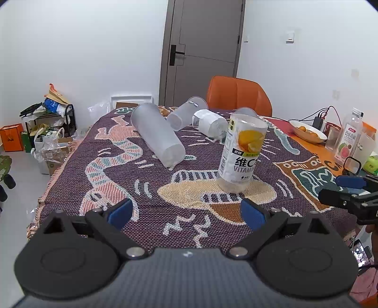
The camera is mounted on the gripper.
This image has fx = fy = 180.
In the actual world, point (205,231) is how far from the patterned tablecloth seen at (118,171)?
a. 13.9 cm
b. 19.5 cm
b.
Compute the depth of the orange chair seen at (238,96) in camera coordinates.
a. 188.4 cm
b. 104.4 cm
b.
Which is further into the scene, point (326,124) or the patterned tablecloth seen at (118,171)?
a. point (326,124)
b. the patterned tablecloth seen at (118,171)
a.
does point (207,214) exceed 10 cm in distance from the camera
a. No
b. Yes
b.
